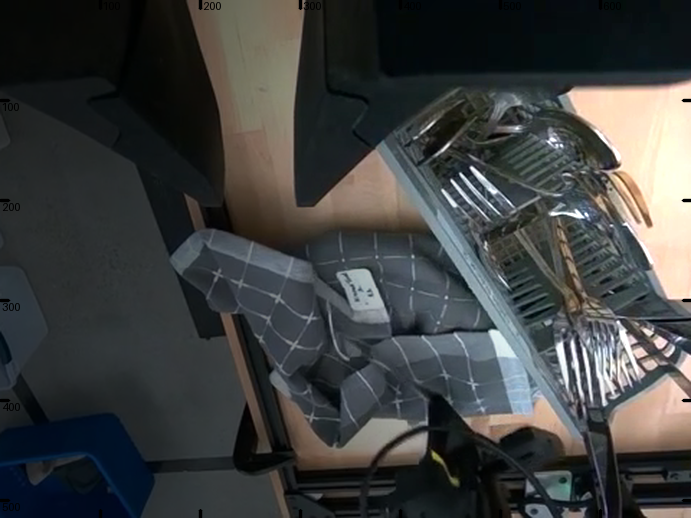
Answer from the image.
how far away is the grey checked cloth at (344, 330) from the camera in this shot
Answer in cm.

about 47.1 cm

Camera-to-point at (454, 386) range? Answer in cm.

about 48.7 cm

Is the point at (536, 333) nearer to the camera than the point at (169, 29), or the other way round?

the point at (169, 29)

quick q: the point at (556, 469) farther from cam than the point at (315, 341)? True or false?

true

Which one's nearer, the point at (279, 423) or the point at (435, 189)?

the point at (435, 189)

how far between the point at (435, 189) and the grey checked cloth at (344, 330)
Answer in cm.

about 25.3 cm

